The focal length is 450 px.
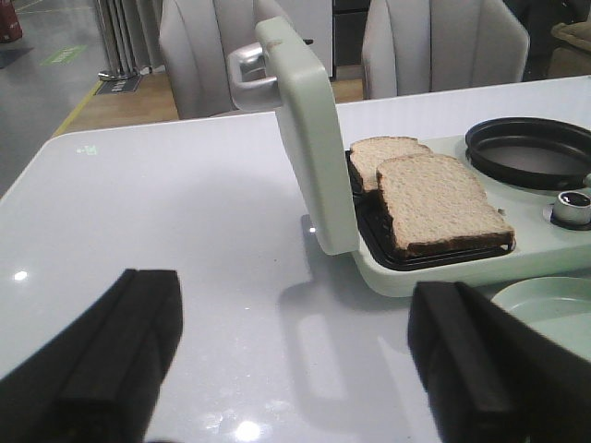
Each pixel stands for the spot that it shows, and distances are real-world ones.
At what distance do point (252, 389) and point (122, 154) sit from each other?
536 mm

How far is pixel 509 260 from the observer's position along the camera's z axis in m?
0.415

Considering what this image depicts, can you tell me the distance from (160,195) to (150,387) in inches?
23.47

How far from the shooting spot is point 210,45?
1620 mm

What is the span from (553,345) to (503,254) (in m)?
0.370

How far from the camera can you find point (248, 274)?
0.498m

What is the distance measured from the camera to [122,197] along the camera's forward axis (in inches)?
25.81

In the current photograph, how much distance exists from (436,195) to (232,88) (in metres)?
0.231

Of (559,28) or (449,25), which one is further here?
(559,28)

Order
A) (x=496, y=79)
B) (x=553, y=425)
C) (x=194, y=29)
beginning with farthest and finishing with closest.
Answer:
(x=194, y=29), (x=496, y=79), (x=553, y=425)

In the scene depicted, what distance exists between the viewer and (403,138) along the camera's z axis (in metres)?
0.607

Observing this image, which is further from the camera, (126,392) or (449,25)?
(449,25)

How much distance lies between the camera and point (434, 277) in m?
0.411

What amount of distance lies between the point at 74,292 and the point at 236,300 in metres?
0.179

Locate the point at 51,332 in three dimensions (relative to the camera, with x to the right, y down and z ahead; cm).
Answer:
(-23.8, 12.8, 44.3)

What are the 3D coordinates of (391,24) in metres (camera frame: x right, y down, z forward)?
(0.274, -0.507, 1.307)

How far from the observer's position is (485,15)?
4.249 feet

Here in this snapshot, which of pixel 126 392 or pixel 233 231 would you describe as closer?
pixel 126 392

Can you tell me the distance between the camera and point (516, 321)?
8.3 cm

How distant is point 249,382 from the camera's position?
38.4 cm

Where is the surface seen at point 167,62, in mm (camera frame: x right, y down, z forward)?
(-427, -460, 1508)

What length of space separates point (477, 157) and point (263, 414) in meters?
0.373

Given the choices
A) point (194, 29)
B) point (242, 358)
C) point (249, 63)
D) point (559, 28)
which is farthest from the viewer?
point (559, 28)
